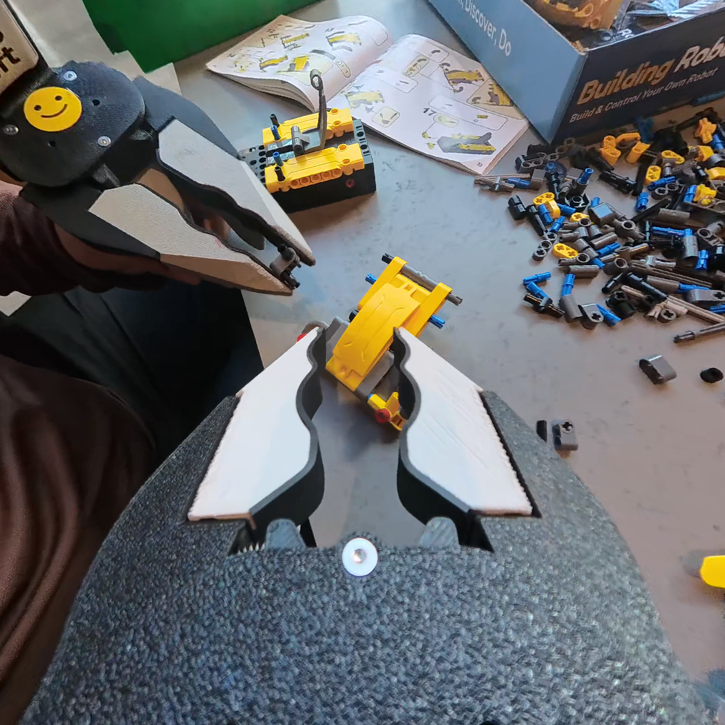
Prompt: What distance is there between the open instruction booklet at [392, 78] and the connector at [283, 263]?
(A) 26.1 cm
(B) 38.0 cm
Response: (A)

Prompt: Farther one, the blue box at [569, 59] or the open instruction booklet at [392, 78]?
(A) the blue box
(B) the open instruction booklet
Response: (B)

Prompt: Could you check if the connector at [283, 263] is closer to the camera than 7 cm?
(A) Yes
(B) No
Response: (B)

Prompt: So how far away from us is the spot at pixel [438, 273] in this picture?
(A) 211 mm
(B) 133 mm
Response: (A)

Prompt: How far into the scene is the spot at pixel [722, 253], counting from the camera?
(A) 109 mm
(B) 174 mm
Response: (B)

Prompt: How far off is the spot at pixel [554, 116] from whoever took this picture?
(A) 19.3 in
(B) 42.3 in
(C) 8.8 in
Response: (C)

